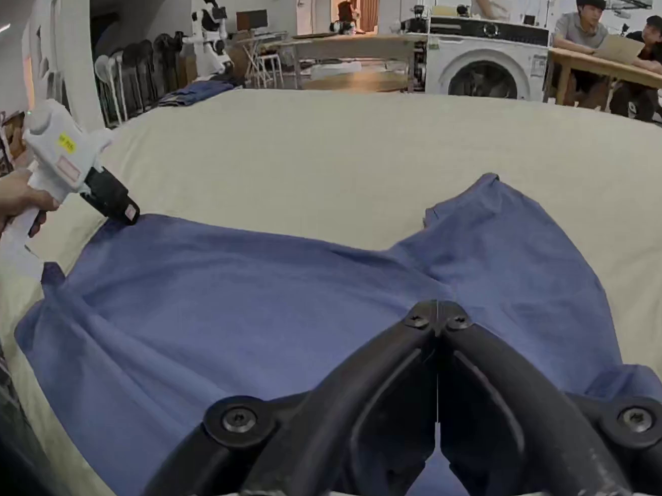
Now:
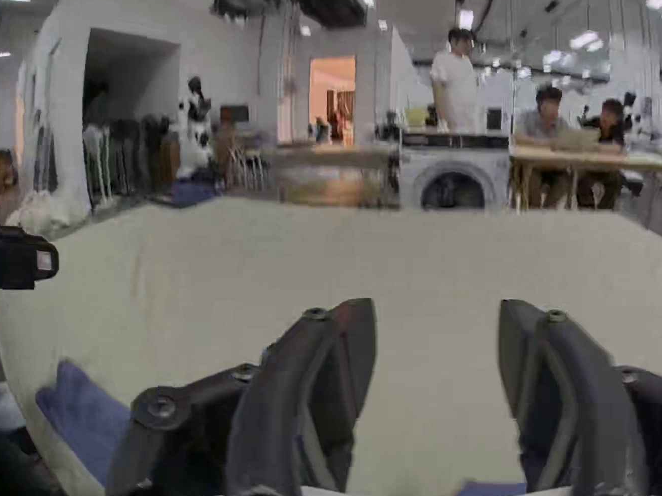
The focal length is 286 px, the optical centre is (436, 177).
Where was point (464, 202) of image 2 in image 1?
[494, 96]
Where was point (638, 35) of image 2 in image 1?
out of view
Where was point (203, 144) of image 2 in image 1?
[219, 52]
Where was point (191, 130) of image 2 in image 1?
[206, 39]
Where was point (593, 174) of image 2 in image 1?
[630, 89]
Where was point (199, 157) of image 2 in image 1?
[215, 65]
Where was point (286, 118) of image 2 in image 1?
[306, 19]
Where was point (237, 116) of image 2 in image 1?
[254, 22]
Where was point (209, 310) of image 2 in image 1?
[198, 194]
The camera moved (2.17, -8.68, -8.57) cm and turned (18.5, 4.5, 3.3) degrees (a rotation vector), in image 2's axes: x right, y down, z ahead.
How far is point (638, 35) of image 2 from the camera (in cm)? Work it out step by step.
Same point in image 1: out of view, so can't triangulate
Depth ≈ 504.7 cm
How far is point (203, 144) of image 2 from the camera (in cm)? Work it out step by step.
Same point in image 1: (219, 52)
Lens distortion: too large to triangulate
Depth ≈ 296.4 cm
